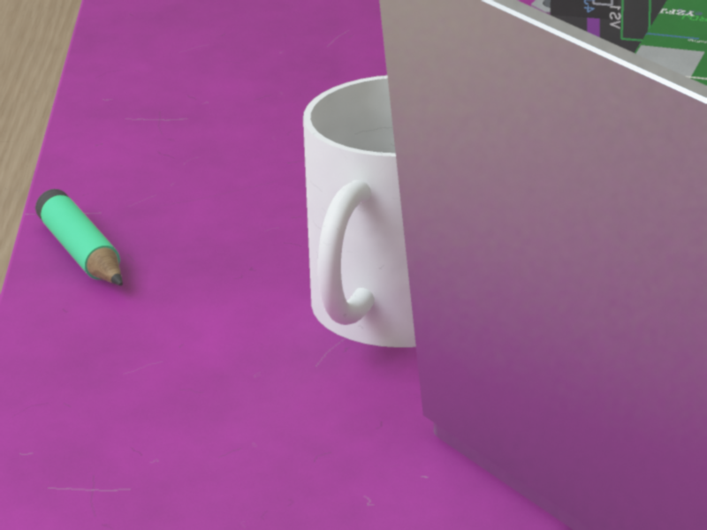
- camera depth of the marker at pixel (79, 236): 113.6 centimetres
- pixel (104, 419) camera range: 102.1 centimetres
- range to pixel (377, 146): 111.1 centimetres
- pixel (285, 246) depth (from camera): 115.5 centimetres
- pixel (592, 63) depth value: 80.8 centimetres
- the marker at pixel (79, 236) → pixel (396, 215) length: 17.7 centimetres
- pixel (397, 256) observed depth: 104.6 centimetres
